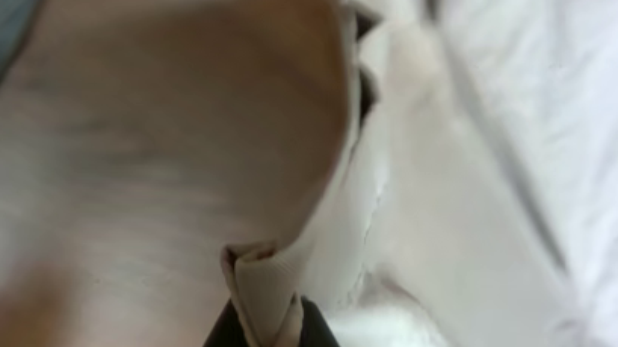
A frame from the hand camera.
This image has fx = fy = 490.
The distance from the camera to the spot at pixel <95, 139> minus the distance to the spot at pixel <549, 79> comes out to -2 inches.
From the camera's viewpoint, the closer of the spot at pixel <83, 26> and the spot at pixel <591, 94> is the spot at pixel <83, 26>.
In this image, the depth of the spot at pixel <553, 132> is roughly 13 inches.
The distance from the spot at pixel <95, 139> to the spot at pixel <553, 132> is 12 inches.
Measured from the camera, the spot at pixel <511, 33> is 12 inches away.
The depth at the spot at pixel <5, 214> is 11 inches.
